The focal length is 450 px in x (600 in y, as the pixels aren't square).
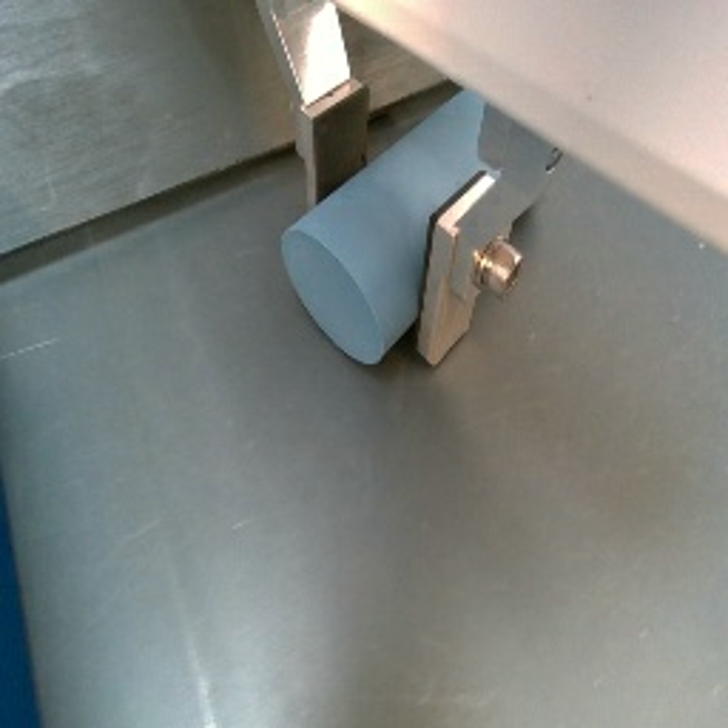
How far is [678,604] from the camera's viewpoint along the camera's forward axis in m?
0.107

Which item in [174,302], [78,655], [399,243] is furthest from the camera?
[174,302]

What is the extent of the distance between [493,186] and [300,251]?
5.8cm

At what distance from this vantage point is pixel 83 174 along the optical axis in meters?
0.154

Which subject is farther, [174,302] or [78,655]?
[174,302]

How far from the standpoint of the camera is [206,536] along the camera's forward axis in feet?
0.371

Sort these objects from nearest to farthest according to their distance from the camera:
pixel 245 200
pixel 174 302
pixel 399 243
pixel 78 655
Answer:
pixel 78 655, pixel 399 243, pixel 174 302, pixel 245 200

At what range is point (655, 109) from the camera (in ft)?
0.183

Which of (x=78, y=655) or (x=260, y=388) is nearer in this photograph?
(x=78, y=655)

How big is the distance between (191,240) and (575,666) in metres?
0.153

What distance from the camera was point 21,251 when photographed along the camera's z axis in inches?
5.95

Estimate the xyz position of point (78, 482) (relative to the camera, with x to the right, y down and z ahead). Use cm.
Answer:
(-7.5, 2.3, 11.9)

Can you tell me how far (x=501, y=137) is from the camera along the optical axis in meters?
0.098

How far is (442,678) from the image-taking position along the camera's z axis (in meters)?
0.099

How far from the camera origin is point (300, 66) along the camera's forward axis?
13.0 centimetres

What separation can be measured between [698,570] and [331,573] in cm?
9.2

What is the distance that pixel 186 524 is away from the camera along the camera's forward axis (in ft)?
0.376

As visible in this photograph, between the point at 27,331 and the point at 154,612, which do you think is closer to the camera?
the point at 154,612

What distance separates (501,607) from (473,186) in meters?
0.078

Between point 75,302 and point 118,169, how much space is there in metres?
0.039

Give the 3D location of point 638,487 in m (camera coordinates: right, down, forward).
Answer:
(0.077, 0.025, 0.120)

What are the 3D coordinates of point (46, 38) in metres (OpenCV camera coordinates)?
(-0.102, -0.081, 0.146)

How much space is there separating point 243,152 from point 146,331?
6.6cm
